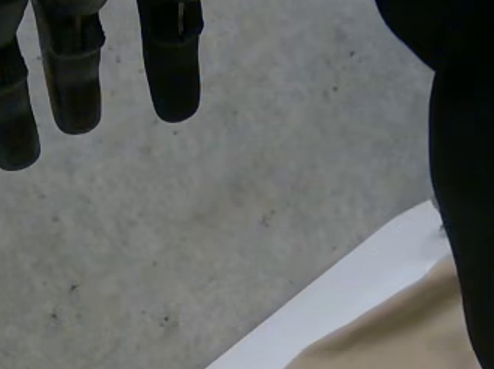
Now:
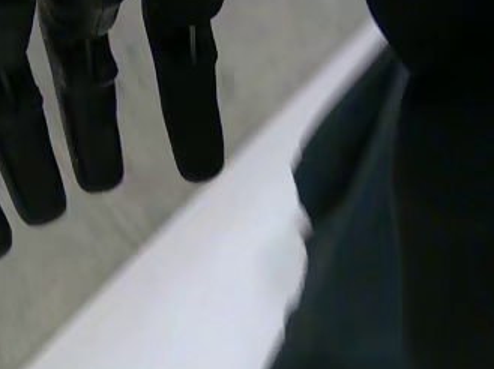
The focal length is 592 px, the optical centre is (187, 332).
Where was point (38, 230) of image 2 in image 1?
out of view
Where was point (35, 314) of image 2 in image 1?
out of view
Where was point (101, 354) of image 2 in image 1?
out of view
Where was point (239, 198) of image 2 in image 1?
out of view
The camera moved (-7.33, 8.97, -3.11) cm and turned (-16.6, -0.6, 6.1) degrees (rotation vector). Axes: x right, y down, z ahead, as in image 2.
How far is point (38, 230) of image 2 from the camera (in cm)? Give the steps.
In image 1: out of view, so can't triangulate
Depth by eye ≈ 63.0 cm
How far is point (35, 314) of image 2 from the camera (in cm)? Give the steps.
In image 1: out of view, so can't triangulate
Depth by eye ≈ 64.1 cm
